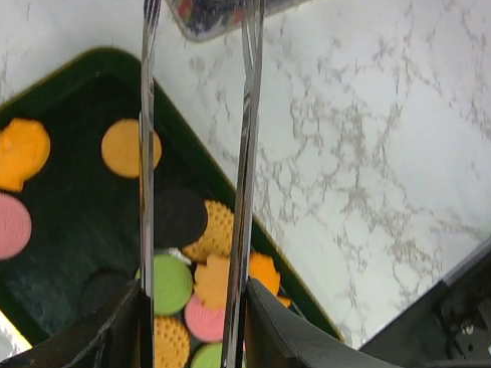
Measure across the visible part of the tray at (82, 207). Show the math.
Actual size ≈ 12.9 cm
Edges: (4, 105), (107, 267)
Size in the image = √((107 − 4)² + (267 − 105)²) = 192 px
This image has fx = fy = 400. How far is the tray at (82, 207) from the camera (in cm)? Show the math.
Distance = focal length × actual size / size in the image = 400 × 12.9 / 192 = 26.9 cm
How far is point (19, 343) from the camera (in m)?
0.276
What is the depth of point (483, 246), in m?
0.390
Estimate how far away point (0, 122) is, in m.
0.262
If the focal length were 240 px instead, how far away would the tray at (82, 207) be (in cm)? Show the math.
Distance = focal length × actual size / size in the image = 240 × 12.9 / 192 = 16.1 cm
